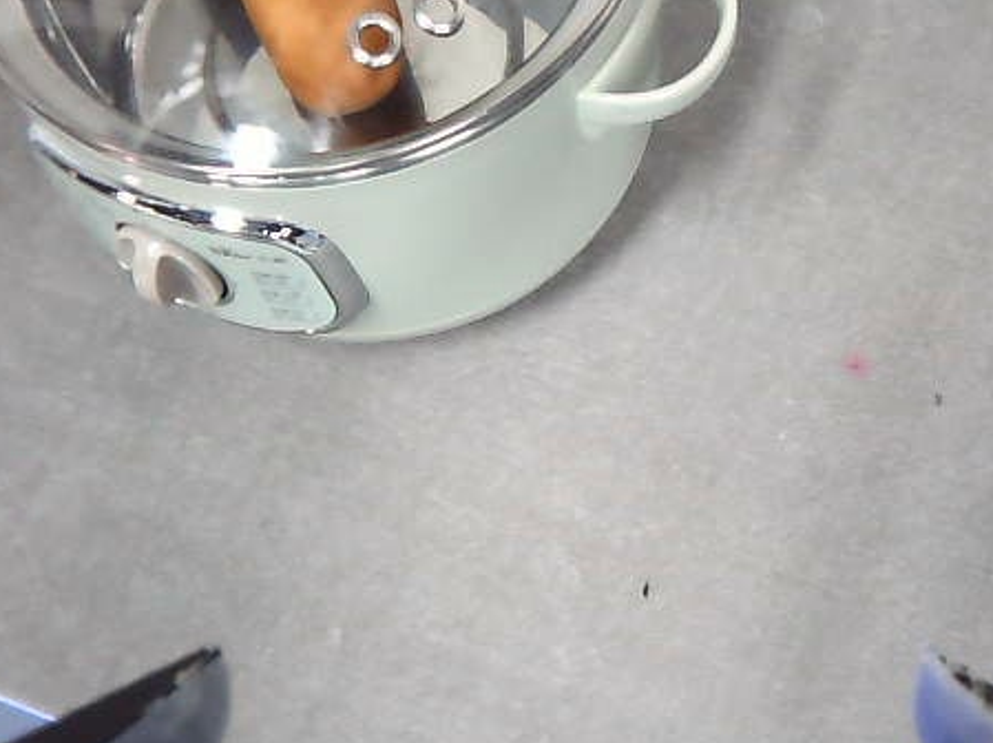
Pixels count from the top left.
**How far in front of the end effector tip, along its axis, is the knob located at (169, 275) (cm)?**
23.4 centimeters

**To center the gripper's aim on the pot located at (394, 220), which vertical direction in the camera picture?**
up

**find the forward offset of the pot from the fingertips along the gripper's axis
Give it in cm.**
22.3 centimeters

**How close are the fingertips to the orange-brown potato, distance-wise (cm)?**
31.9 centimeters

**right shift needed to reach the knob located at (169, 275)?**
no

**Can you confirm the pot lies to the right of the end effector?**
no

